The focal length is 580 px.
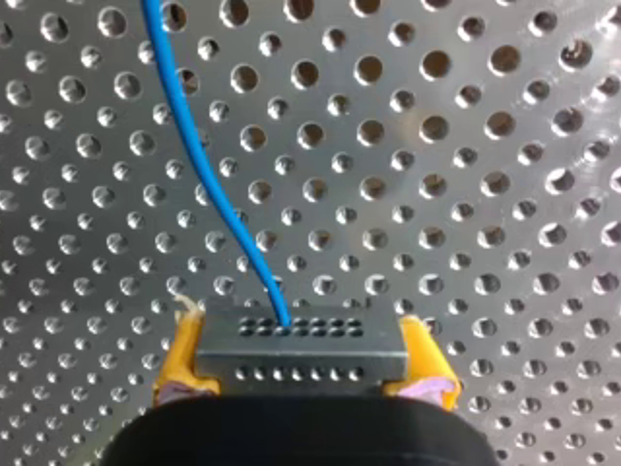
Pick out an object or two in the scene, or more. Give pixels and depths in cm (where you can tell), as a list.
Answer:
- thin blue cable (204, 166)
- dark grey rectangular connector (301, 354): 10.0 cm
- perforated metal tabletop (540, 195): 19.7 cm

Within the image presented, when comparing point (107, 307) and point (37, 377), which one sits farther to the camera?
point (37, 377)

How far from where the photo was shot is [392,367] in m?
0.102

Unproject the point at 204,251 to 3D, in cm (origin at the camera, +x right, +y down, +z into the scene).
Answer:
(-4.1, 0.7, 22.4)

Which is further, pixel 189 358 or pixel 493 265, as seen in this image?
pixel 493 265

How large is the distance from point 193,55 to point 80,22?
0.121ft

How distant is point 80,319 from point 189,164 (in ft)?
0.302

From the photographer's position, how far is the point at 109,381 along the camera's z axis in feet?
0.856

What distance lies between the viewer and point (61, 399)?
270 millimetres

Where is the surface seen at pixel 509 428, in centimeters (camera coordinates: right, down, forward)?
(8.4, 8.2, 24.8)

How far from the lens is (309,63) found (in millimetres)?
187

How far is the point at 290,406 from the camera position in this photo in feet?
0.254

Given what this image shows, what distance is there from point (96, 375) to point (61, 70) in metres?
0.140

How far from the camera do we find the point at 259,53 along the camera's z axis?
18.5 cm

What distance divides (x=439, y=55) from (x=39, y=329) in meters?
0.197

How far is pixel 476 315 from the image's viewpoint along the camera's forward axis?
22.4 cm

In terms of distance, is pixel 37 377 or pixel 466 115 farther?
pixel 37 377

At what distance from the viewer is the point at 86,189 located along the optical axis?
21.7 cm
